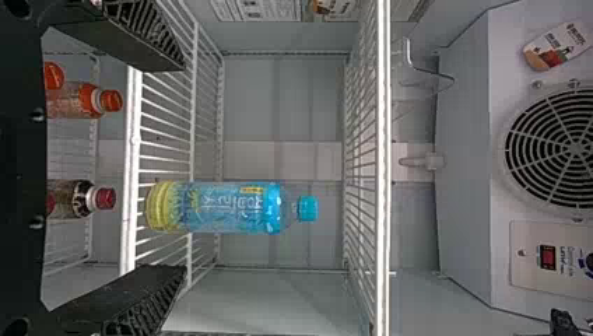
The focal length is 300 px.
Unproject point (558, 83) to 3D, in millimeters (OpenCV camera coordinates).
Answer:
(352, -114, 411)

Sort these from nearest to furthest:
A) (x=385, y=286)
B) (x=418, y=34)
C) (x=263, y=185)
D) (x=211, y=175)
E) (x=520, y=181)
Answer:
(x=385, y=286) < (x=263, y=185) < (x=520, y=181) < (x=418, y=34) < (x=211, y=175)

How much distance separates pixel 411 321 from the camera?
0.42 meters

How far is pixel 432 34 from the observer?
0.56 metres

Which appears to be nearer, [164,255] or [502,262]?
[502,262]

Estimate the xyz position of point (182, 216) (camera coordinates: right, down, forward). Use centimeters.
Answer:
(-14.2, 6.0, 36.3)

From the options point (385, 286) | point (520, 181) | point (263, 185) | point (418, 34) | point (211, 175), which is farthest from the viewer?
point (211, 175)

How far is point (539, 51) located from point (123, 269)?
60.8cm

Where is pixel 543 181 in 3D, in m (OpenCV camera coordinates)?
(0.333, 0.020, 0.413)

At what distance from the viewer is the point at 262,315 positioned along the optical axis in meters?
0.43

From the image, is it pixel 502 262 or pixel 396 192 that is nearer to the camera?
pixel 502 262

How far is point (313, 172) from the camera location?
0.66 m

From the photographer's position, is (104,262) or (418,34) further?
(104,262)

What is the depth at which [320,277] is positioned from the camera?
1.975 feet

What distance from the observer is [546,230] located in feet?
1.39

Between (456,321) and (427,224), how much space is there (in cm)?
26.8

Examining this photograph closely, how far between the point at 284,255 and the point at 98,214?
0.45m

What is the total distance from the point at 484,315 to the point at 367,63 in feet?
1.34

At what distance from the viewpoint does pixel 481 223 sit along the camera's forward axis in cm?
48.3

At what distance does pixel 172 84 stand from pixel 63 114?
8.19 inches

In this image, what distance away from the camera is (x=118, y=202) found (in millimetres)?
693

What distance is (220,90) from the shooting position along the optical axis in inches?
26.65

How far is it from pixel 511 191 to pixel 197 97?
56.7 centimetres
